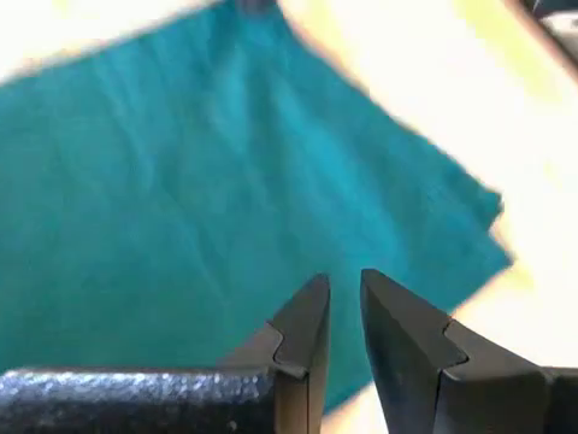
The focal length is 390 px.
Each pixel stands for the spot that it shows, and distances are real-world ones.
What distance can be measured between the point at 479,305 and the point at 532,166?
3.84 inches

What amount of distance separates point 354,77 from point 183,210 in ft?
0.47

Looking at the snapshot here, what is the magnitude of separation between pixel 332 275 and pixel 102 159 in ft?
0.45

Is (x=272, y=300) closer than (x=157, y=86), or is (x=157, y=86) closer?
(x=272, y=300)

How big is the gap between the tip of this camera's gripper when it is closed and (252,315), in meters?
0.07

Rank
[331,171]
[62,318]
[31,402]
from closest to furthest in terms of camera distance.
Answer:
[31,402] < [62,318] < [331,171]

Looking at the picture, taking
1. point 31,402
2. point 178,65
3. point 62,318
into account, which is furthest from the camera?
point 178,65

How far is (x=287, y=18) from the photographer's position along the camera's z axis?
289 mm

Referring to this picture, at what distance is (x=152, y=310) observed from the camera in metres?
0.17

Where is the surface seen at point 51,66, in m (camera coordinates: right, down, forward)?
(-0.151, -0.095, 0.257)

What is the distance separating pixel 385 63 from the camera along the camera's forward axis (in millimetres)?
264

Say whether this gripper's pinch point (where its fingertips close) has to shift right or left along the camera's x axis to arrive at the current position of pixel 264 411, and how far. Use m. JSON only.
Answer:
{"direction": "left", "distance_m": 0.020}

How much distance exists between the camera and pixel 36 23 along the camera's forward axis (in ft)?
0.94

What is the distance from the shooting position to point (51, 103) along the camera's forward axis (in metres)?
0.24

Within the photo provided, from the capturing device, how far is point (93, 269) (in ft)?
0.58

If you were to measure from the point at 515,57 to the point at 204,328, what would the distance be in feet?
0.91

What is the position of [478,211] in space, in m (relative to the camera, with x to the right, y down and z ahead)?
(0.097, -0.003, 0.193)

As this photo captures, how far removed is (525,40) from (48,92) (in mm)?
330

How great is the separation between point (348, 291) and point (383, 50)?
0.613ft

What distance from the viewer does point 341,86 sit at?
0.24 metres

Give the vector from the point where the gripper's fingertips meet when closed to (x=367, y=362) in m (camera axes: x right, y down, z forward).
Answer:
(0.014, 0.037, 0.043)

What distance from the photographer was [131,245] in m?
0.18

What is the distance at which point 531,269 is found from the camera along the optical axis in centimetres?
17.5

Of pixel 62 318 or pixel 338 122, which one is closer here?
pixel 62 318

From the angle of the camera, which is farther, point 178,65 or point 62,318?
point 178,65

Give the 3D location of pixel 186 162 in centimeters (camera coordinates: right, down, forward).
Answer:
(-5.4, -2.9, 21.2)

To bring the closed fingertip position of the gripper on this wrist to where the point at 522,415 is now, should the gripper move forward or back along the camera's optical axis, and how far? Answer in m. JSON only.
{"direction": "back", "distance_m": 0.071}
